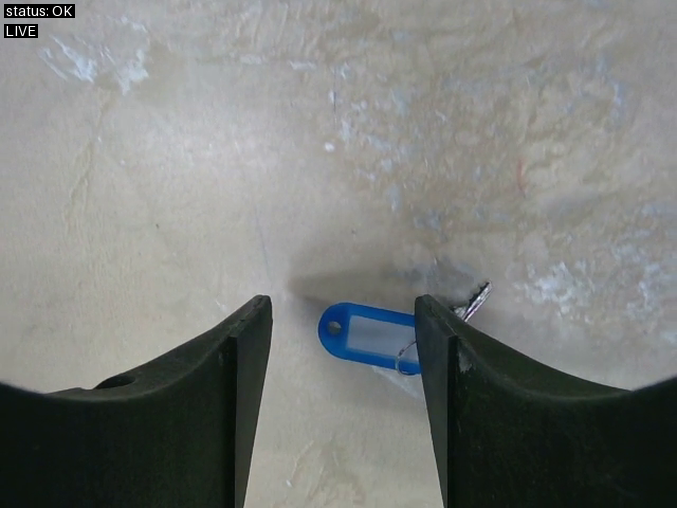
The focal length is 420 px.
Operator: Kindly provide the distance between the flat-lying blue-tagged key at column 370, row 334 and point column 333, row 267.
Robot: The distance of the flat-lying blue-tagged key at column 370, row 334 from point column 333, row 267 is about 3.0 cm.
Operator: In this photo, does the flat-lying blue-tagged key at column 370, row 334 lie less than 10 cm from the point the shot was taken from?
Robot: Nope.
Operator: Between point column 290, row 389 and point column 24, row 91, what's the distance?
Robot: Taking depth into account, point column 290, row 389 and point column 24, row 91 are 15.9 cm apart.
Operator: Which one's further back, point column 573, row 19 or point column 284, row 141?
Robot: Comparing how far point column 573, row 19 and point column 284, row 141 are from the camera, the farther is point column 284, row 141.
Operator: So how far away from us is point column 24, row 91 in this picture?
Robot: The camera is separated from point column 24, row 91 by 16.1 cm.
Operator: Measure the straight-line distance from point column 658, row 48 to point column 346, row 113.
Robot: In the real scene, point column 658, row 48 and point column 346, row 113 are separated by 9.2 cm, point to point.
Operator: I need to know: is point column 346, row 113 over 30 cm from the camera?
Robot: Nope.
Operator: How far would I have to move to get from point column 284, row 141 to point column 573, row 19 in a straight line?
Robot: A straight line from point column 284, row 141 to point column 573, row 19 would be 9.6 cm long.
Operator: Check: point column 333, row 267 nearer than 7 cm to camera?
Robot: Nope.
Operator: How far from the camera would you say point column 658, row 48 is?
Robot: The distance from the camera to point column 658, row 48 is 11.6 cm.
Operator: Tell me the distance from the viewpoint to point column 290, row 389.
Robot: Point column 290, row 389 appears at a camera distance of 17.6 cm.
